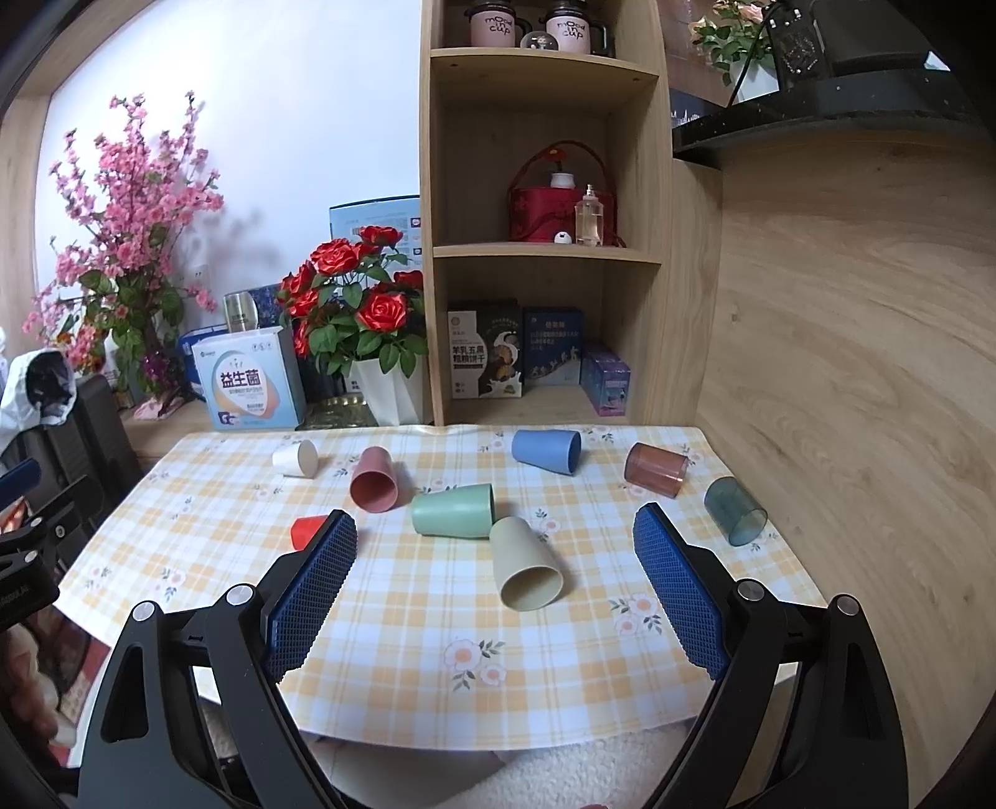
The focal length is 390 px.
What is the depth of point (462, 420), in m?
0.851
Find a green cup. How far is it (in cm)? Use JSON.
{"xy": [461, 512], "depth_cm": 47.1}
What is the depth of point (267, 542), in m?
0.470
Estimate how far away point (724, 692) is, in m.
0.044
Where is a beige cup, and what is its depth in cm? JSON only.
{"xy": [523, 551], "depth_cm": 39.3}
